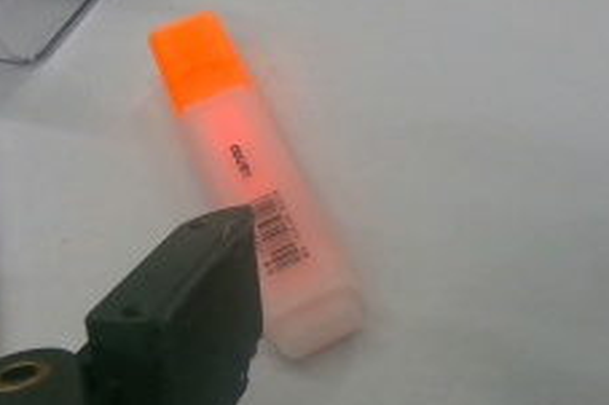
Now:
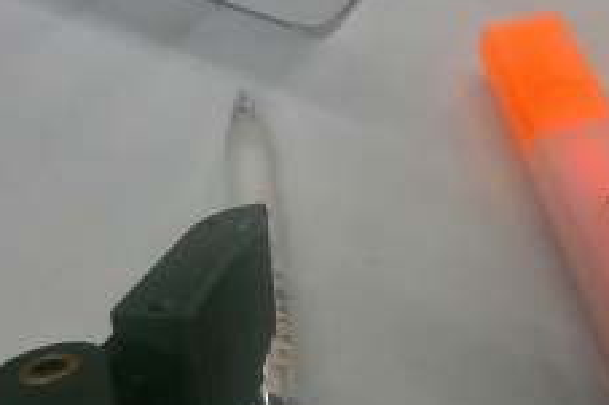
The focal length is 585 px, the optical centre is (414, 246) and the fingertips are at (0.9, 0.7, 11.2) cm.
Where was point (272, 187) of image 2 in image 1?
out of view
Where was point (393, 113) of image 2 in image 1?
[92, 118]
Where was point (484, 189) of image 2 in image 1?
[162, 164]
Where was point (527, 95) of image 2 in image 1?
[178, 79]
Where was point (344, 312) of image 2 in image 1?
[35, 283]
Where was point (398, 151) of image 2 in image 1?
[94, 148]
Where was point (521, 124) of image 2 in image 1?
[174, 104]
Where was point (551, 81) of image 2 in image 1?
[198, 65]
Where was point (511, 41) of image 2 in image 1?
[171, 39]
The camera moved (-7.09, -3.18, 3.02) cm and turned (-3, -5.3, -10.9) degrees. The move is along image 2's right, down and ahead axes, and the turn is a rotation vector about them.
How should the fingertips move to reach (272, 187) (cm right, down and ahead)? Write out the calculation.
Same point in image 1: out of view, so can't triangulate
Estimated depth ~ 15.6 cm
Right of the camera = (x - centre x) * depth / focal length = (272 - 414) * 15.6 / 585 = -3.8 cm
Down from the camera = (y - centre y) * depth / focal length = (187 - 246) * 15.6 / 585 = -1.6 cm
Offset = (right, down, depth) - fingertips = (-3.8, -1.6, 15.6) - (0.9, 0.7, 11.2) = (-4.7, -2.3, 4.4) cm
Between the fingers? no
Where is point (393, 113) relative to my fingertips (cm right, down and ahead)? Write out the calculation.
Same point in image 1: (92, 118)
Lens distortion: small
With the camera's turn undone = (92, 118) rotated by (3, 5.3, 10.9) degrees = (186, 40)
Parallax in x = 186 - 393 = -207 px
Pixels from centre = 186 - 414 = -228 px
Depth = (focal length * move right - pixels from centre * move ahead) / parallax = (585 * (-7.09) - (-228) * 3.02) / (-207) = (-4147.65 - (-688.56)) / (-207) = -3459.09 / (-207) = 16.7 cm
Right of the camera = (x - centre x) * depth / focal length = (393 - 414) * 16.7 / 585 = -0.6 cm
Down from the camera = (y - centre y) * depth / focal length = (113 - 246) * 16.7 / 585 = -3.8 cm
Offset = (right, down, depth) - fingertips = (-0.6, -3.8, 16.7) - (0.9, 0.7, 11.2) = (-1.5, -4.5, 5.5) cm
Between the fingers? no
